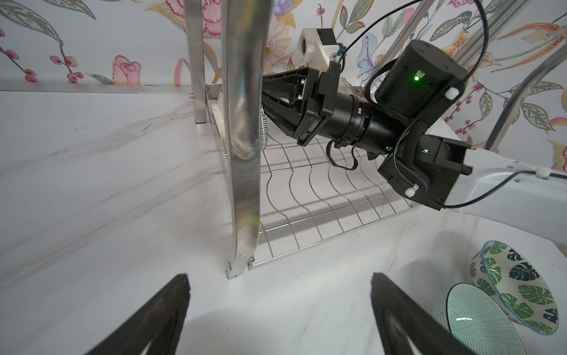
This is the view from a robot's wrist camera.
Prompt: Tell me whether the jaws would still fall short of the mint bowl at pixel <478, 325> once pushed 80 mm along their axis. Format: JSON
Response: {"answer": true}

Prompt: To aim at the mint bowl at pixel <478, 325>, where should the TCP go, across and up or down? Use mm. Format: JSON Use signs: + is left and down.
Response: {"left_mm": -326, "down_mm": 267}

